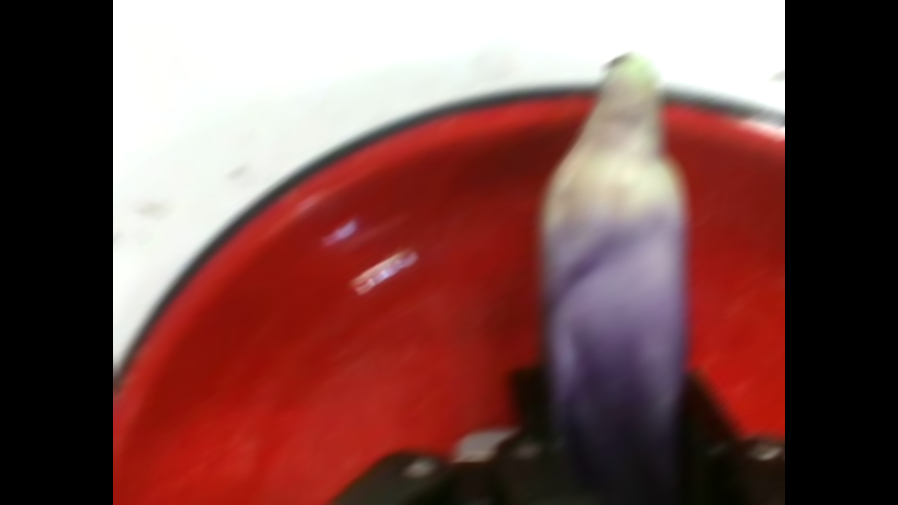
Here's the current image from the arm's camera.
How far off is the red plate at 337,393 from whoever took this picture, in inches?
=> 10.0in.
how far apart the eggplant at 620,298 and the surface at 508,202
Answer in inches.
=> 3.1in.
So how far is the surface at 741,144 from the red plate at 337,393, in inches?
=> 4.7in.
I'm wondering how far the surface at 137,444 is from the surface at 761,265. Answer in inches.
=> 6.4in.
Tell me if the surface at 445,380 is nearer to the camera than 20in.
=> Yep.
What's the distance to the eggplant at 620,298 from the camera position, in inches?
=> 6.6in.
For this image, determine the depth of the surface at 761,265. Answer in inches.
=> 9.4in.
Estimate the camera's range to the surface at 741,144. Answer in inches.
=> 8.7in.
